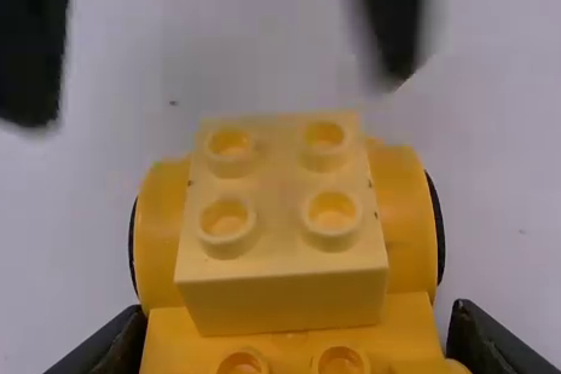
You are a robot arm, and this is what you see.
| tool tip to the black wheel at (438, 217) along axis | 0.008 m |
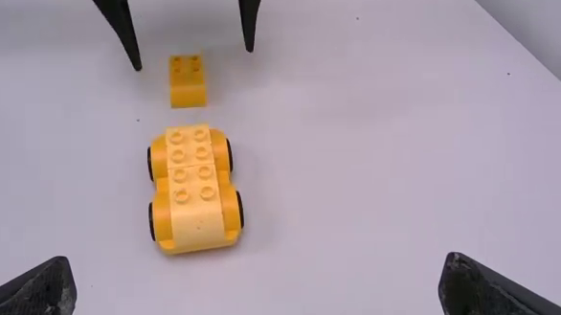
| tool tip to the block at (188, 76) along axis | 0.253 m |
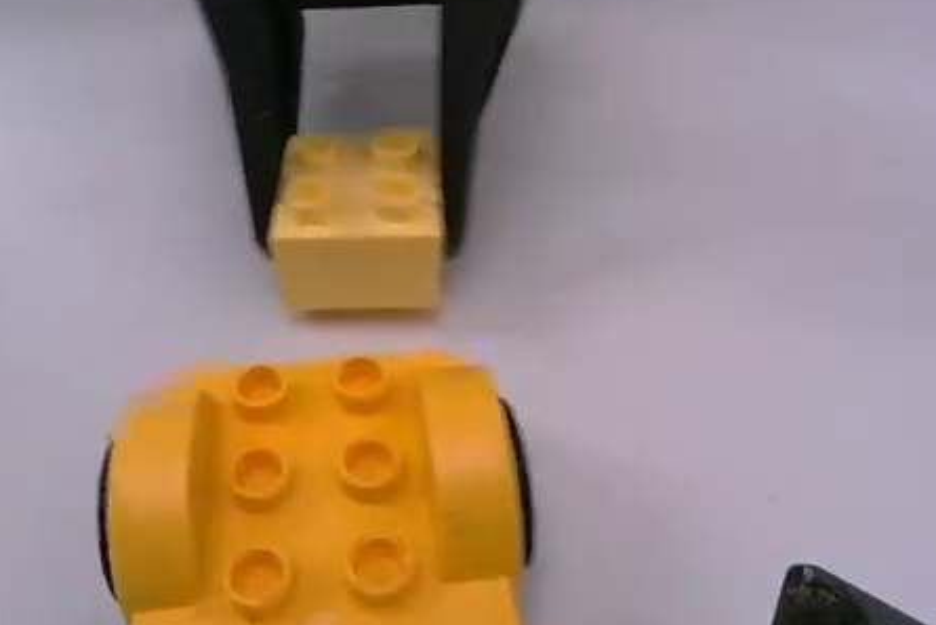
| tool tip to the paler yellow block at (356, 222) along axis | 0.079 m |
